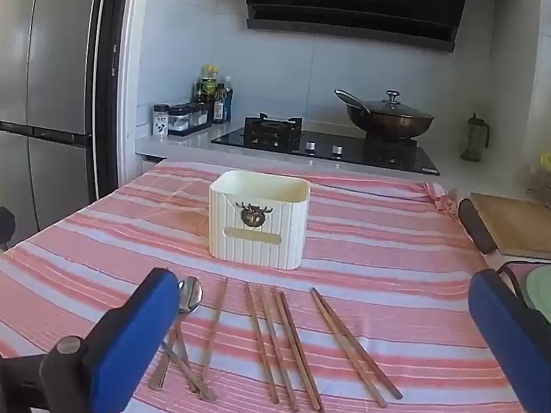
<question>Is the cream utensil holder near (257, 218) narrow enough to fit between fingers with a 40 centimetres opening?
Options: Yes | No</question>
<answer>Yes</answer>
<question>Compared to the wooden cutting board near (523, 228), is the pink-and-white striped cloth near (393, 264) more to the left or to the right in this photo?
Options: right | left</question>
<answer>left</answer>
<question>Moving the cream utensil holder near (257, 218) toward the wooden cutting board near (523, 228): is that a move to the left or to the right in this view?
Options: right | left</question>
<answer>right</answer>
